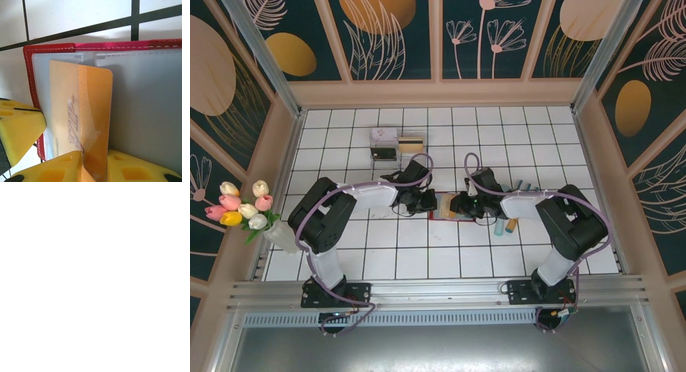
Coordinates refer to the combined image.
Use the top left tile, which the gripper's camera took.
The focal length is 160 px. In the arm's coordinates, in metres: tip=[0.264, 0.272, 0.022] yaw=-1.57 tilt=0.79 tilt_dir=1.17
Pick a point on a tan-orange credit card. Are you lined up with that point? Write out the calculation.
Tan-orange credit card: at (95, 102)
Where the gripper would land, going straight down: (93, 158)
Error right in the image ≈ 0.005 m
Error up in the image ≈ 0.035 m
Image right, in the arm's axes = (cos(yaw), sin(yaw)) = (cos(-1.57), sin(-1.57)) = (0.001, -1.000)
Image up, in the arm's axes = (-sin(yaw), cos(yaw)) = (1.000, 0.001)
Move = error right * image right + error up * image up = 0.005 * (0.001, -1.000) + 0.035 * (1.000, 0.001) = (0.035, -0.005) m
New position = tip + move = (0.264, 0.272) + (0.035, -0.005) = (0.299, 0.267) m
Distance to move = sqrt(0.035^2 + (-0.005)^2) = 0.035 m
Lined up (within 0.02 m)? 0.035 >= 0.02, so no
